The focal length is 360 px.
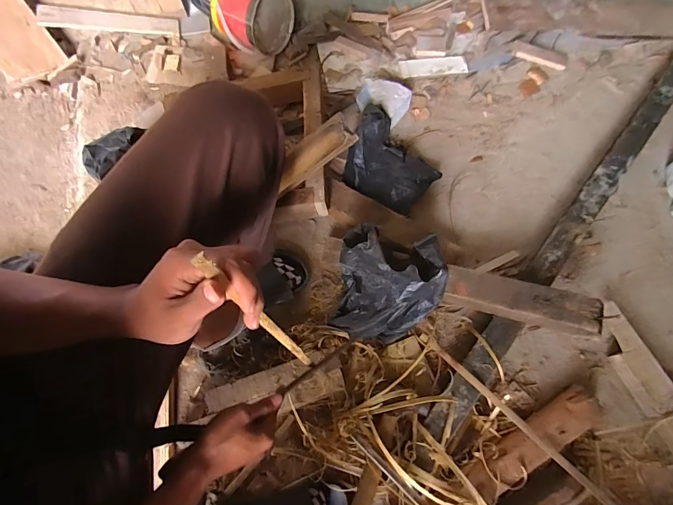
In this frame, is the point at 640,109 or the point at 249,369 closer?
the point at 249,369

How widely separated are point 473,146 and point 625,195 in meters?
0.358

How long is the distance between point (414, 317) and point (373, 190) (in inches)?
12.98

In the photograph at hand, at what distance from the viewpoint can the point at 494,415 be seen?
658mm

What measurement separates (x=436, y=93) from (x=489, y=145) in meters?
0.205

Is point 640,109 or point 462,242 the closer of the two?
point 462,242

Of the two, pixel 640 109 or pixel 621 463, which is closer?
pixel 621 463

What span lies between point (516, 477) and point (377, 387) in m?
0.268

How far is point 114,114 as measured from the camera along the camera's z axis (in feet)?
3.155

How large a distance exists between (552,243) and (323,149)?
50.9 cm

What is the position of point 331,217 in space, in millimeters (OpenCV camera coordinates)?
(-13, -79, 840)

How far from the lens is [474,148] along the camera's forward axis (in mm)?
924

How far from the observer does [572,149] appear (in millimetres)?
923

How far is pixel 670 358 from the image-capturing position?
0.745 m

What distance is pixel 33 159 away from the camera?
3.090ft

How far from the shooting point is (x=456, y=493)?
0.574 metres

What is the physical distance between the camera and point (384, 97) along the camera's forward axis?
0.890 m

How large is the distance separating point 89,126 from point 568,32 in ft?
4.312

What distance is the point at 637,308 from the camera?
770 mm

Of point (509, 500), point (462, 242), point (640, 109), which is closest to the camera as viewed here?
point (509, 500)

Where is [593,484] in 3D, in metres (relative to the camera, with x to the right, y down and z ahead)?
(0.442, 0.400, 0.621)

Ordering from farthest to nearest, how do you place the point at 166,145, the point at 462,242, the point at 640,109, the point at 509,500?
the point at 640,109, the point at 462,242, the point at 509,500, the point at 166,145

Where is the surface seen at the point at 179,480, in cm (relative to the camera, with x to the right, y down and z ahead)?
(-16.9, 24.5, 36.8)
